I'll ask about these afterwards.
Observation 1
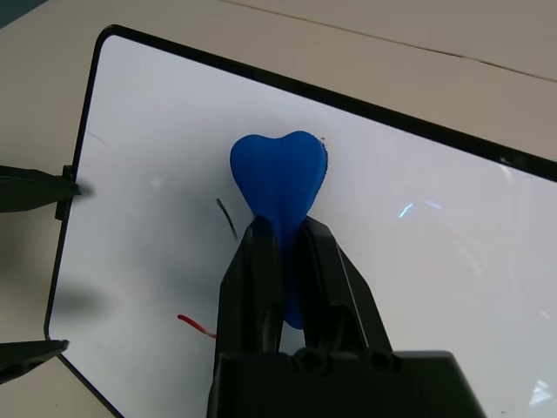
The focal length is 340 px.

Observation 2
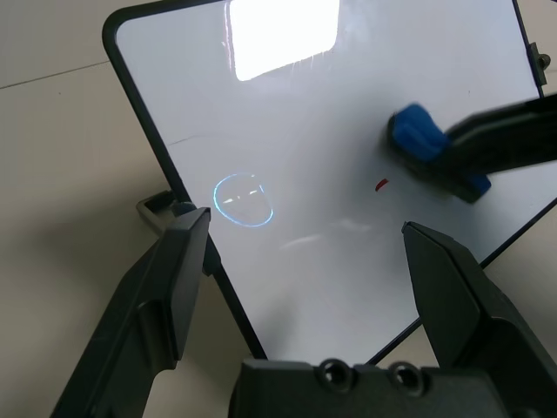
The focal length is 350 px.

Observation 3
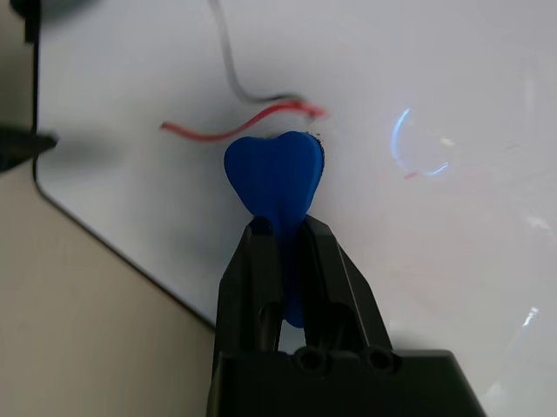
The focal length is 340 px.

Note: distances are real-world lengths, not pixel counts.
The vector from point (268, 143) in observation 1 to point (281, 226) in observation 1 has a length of 3 centimeters.
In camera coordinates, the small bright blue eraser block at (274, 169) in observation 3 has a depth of 12 centimeters.
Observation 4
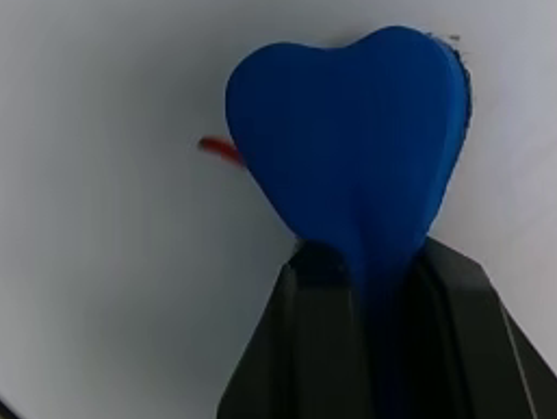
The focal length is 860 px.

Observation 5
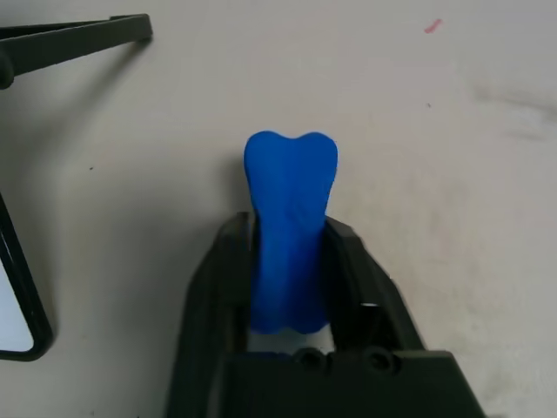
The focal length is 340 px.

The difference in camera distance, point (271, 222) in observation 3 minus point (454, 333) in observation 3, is -3 centimeters.
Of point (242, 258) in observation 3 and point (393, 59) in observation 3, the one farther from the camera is point (393, 59) in observation 3.
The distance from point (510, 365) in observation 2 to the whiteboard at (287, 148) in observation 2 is 12 centimeters.
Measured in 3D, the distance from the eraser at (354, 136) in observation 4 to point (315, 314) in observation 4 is 3 centimeters.
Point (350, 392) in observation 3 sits 6 centimeters from the camera.
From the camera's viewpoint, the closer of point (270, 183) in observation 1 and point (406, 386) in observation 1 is point (406, 386) in observation 1.
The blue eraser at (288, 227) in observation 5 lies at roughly 12 centimeters from the camera.
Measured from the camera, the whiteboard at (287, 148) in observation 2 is 17 centimeters away.
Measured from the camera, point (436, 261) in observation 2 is 10 centimeters away.
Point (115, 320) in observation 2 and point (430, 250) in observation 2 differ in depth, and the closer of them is point (115, 320) in observation 2.
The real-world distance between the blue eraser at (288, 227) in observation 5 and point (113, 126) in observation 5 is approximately 11 centimeters.
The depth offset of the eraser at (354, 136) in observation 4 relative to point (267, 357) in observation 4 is 2 centimeters.
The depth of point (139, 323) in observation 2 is 8 centimeters.
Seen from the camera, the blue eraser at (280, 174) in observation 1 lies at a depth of 12 centimeters.
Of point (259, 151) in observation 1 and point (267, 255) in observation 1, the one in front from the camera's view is point (267, 255) in observation 1.
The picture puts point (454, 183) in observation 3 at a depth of 14 centimeters.
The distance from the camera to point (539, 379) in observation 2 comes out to 7 centimeters.
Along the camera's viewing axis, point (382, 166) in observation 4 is 12 centimeters out.
